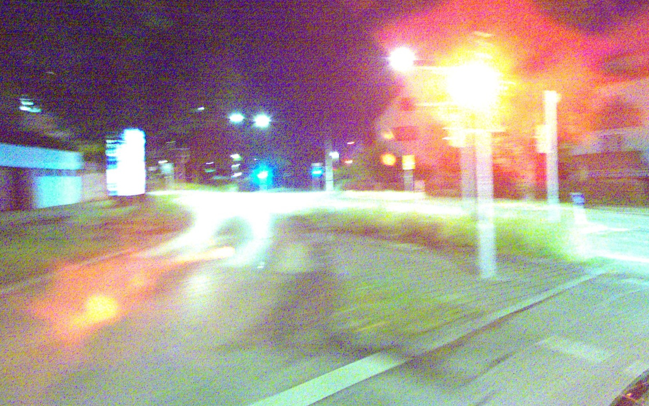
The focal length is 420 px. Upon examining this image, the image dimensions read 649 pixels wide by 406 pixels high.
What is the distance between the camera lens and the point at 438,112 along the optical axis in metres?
11.0

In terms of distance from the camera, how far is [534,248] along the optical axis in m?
8.65

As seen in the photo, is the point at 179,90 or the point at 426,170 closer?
the point at 179,90

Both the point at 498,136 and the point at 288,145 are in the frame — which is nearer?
the point at 498,136

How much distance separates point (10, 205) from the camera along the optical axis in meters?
23.4

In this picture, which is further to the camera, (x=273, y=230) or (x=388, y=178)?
(x=388, y=178)

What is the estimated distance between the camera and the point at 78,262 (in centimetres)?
686

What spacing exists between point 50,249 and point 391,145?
3783 centimetres

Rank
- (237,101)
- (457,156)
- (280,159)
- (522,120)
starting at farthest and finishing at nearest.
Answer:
1. (280,159)
2. (457,156)
3. (522,120)
4. (237,101)

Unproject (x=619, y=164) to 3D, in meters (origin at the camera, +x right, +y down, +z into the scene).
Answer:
(20.05, -2.57, 30.09)

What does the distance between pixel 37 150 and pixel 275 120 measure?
4616cm

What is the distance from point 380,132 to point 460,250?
33961mm

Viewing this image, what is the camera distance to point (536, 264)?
8110mm

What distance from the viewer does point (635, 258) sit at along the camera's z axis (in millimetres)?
8974

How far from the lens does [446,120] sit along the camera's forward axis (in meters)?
11.0

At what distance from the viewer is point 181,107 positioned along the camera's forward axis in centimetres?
1313

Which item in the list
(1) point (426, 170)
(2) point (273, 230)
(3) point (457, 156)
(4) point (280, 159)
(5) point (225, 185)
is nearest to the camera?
(2) point (273, 230)

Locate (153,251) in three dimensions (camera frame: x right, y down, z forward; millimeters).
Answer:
(-3588, 965, 8597)

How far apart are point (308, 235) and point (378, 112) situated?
33230 mm

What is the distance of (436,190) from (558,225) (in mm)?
24434

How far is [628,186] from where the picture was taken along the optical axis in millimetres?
23611

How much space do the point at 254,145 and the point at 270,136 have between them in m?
5.41

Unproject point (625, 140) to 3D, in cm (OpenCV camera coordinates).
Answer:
(2130, -429, 3133)
